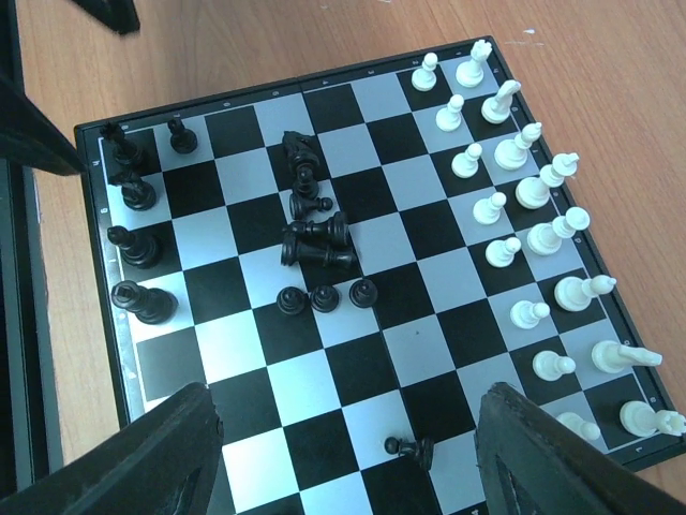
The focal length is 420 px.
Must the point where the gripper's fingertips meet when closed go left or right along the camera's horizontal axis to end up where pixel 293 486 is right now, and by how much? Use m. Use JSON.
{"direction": "left", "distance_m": 0.026}

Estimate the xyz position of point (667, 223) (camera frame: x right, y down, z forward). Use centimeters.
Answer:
(21.4, -2.2, 27.5)

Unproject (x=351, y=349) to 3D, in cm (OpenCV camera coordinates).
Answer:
(0.4, 4.9, 22.5)

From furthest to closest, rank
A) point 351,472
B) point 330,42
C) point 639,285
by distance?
point 330,42
point 639,285
point 351,472

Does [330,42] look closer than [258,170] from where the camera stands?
No

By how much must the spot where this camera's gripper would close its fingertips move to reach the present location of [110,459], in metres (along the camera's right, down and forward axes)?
(-0.033, -0.006, -0.038)

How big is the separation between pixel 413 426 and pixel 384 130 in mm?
174

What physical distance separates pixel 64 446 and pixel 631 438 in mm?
299

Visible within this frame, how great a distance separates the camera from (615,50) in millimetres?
314

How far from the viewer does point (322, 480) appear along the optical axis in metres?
0.21

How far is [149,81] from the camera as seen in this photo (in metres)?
0.28

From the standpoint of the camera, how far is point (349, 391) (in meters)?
0.22

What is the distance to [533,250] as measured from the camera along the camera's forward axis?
24.5 centimetres

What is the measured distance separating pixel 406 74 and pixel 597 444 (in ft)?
0.80

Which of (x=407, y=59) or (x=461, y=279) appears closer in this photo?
(x=461, y=279)

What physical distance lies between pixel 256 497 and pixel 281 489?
0.48 inches

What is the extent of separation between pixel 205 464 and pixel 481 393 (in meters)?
0.17

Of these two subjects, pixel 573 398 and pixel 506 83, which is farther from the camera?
pixel 506 83

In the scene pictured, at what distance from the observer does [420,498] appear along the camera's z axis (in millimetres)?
207

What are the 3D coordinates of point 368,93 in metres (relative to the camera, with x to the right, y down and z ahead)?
(0.016, -0.105, 0.271)

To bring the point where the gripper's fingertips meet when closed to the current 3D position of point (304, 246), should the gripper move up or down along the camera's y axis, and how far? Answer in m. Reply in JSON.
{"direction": "up", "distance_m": 0.039}

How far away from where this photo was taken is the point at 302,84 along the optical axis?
271 millimetres

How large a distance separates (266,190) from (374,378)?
0.12 m

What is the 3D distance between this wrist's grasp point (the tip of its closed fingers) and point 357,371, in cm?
12.9

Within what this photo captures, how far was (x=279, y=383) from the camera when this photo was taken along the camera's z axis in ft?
0.71

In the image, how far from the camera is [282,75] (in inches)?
11.43

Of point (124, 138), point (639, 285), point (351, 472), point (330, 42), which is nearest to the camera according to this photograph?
point (351, 472)
